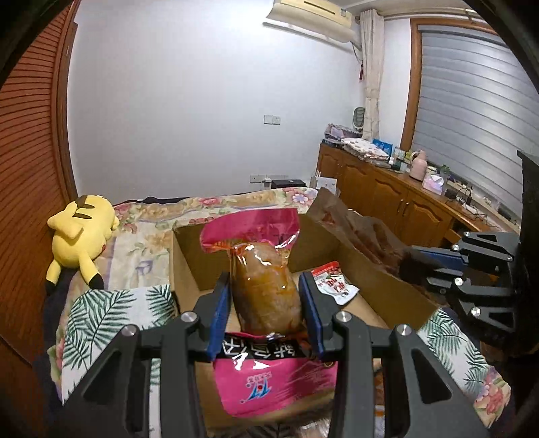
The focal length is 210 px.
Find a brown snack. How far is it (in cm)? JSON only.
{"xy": [264, 292], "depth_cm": 9.4}
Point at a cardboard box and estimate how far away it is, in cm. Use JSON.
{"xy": [386, 302], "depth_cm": 28.6}
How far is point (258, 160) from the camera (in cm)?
200.0
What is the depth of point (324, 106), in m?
1.894
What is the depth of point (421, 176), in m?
1.274
